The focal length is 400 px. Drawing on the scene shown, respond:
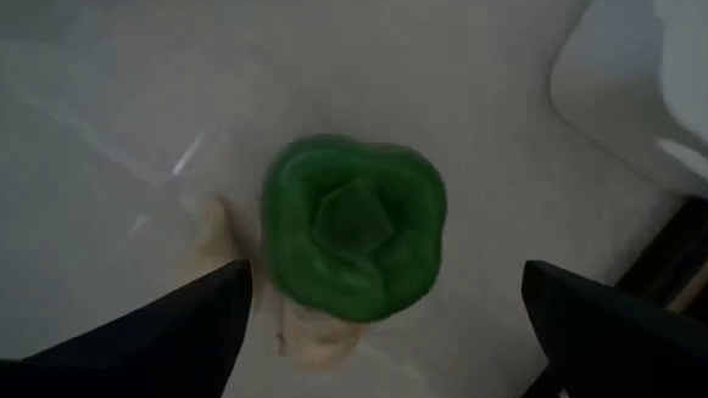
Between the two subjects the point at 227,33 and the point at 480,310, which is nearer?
the point at 227,33

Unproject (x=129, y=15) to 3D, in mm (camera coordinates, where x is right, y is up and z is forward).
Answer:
(-106, 87, 188)

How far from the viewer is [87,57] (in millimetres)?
189

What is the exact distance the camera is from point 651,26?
169mm

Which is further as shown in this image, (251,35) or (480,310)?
(480,310)

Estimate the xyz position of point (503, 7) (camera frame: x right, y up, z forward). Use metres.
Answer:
(0.077, 0.098, 0.204)

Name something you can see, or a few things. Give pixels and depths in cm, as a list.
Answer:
- loose green toy bell pepper (354,224): 13.4 cm

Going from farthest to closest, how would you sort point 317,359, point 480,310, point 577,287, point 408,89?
point 480,310
point 408,89
point 317,359
point 577,287

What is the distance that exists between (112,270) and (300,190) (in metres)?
0.140

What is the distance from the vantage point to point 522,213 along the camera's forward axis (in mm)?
225

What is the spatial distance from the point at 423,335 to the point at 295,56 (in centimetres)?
17.0

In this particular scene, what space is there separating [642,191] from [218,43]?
248 millimetres

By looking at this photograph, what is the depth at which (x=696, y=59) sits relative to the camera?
0.488ft

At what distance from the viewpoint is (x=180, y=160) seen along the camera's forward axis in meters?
0.201

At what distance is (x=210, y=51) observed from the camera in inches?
7.65

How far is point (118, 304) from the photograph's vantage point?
0.210 meters

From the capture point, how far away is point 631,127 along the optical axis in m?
0.184

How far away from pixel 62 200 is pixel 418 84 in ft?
0.625
